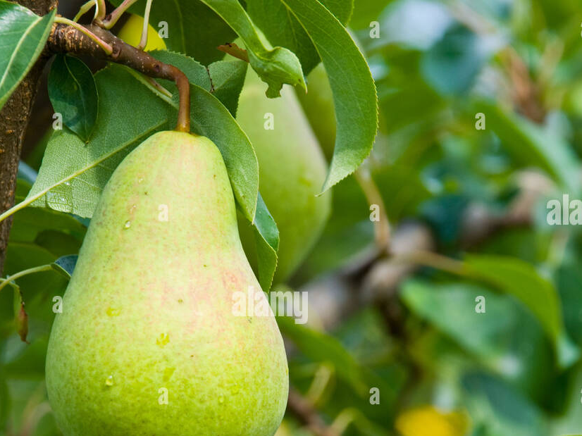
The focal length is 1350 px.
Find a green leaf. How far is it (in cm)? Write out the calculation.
Position in the image: (127, 130)
Opposite edges: (43, 161), (237, 122)
Apparent size = √((237 - 43)² + (161 - 122)²) = 198 px
Actual size ≈ 6.0 cm
Depth = focal length × actual size / apparent size = 1350 × 6.0 / 198 = 40.9 cm
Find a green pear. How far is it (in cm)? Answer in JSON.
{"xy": [166, 332], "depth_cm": 35.9}
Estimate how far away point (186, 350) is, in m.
0.358
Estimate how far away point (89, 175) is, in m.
0.411
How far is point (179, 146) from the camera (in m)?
0.388
